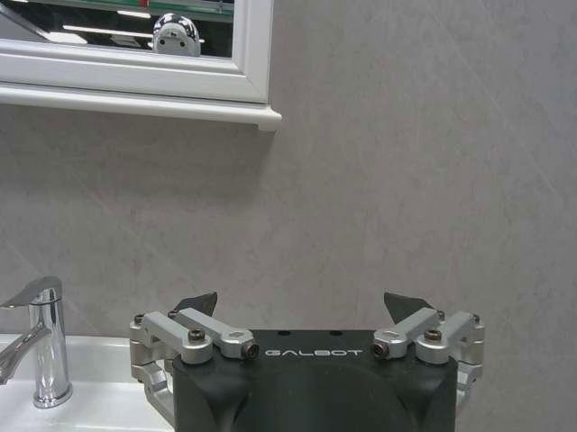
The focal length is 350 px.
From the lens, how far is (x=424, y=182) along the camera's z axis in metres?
0.595

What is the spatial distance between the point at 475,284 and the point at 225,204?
18.41 inches

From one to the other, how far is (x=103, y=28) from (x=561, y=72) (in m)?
0.710

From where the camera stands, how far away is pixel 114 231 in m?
0.571

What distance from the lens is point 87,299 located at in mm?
585

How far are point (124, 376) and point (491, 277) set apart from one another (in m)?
0.664

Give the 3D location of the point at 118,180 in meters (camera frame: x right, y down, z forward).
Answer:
(-0.263, -0.060, 0.559)

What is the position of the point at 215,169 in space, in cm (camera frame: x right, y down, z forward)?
(-10.9, -7.8, 56.7)

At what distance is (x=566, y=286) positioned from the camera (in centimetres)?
63.9

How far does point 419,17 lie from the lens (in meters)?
0.540

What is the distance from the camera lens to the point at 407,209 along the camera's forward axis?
1.976ft

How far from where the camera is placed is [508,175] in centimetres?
59.9

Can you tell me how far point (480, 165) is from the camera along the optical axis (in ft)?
1.950

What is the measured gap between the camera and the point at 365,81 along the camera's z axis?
0.557m

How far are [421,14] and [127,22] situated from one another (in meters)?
0.436

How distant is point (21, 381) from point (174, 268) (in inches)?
12.01

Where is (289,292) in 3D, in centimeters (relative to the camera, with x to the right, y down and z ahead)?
(1.1, 13.1, 61.5)

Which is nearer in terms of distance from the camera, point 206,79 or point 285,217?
point 206,79

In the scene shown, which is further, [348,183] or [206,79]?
[348,183]

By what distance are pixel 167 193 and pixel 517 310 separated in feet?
2.166

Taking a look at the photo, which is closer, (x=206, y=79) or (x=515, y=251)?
(x=206, y=79)
